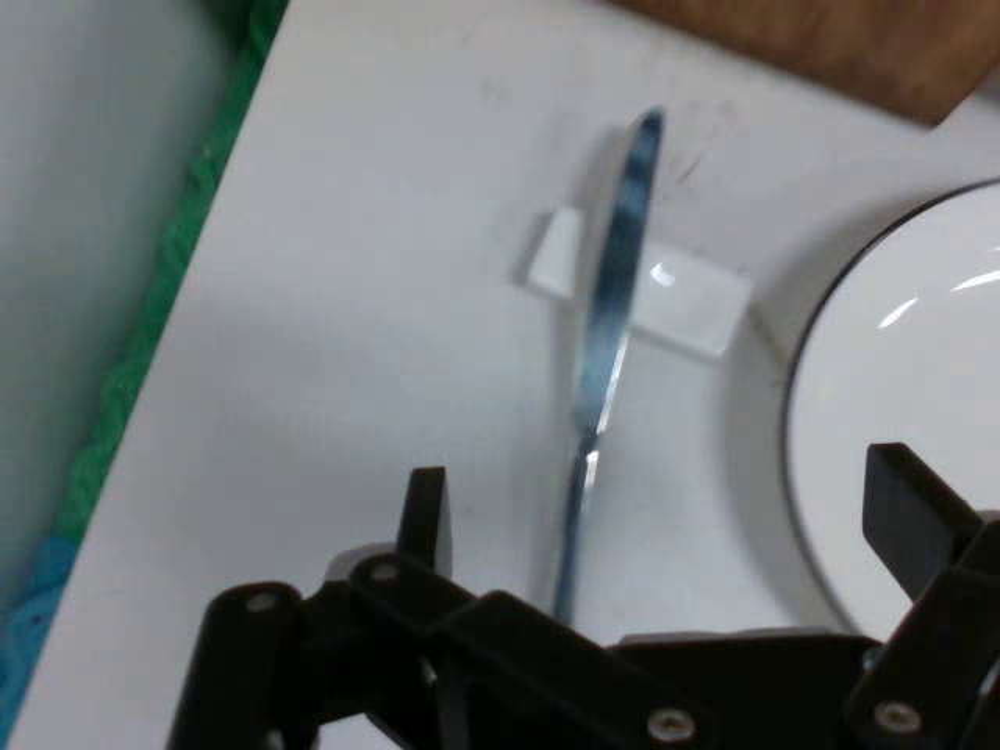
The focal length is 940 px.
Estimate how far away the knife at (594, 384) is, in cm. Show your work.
Actual size ≈ 16.9 cm
Opposite edges: (557, 571), (649, 111)
Apparent size = √((649 − 557)² + (571 − 111)²) = 469 px
Depth = focal length × actual size / apparent size = 940 × 16.9 / 469 = 33.9 cm
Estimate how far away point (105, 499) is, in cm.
34.5
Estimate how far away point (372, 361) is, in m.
0.35
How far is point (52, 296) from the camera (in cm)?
52.9
